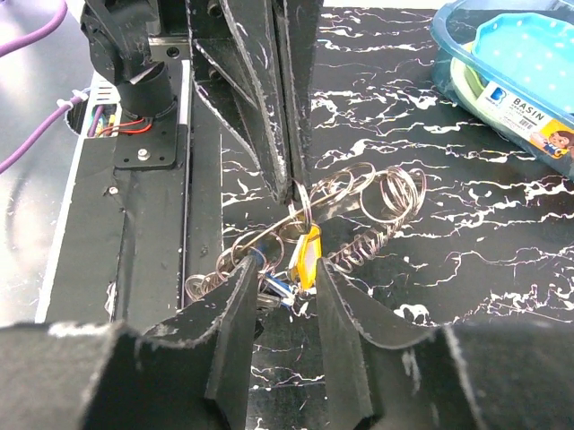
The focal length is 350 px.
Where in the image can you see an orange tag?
(309,256)

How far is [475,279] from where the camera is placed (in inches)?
14.73

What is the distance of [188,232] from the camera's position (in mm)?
386

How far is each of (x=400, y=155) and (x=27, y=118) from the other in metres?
0.475

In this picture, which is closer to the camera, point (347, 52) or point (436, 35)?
point (436, 35)

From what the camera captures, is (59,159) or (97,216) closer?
(97,216)

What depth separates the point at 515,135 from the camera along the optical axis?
46.2 centimetres

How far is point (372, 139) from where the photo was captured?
1.514 feet

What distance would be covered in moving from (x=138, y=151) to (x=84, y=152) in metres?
0.066

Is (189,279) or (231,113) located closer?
(231,113)

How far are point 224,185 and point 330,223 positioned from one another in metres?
0.130

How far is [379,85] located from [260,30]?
44.1cm

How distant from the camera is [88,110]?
17.83 inches

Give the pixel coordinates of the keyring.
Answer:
[300, 202]

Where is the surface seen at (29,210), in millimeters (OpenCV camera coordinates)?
(-283, -10, 376)

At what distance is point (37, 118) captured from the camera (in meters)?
0.439

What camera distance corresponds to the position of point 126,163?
15.89 inches

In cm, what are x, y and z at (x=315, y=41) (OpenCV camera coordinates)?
(0.9, -6.4, 12.6)

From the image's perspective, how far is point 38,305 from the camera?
0.328 meters
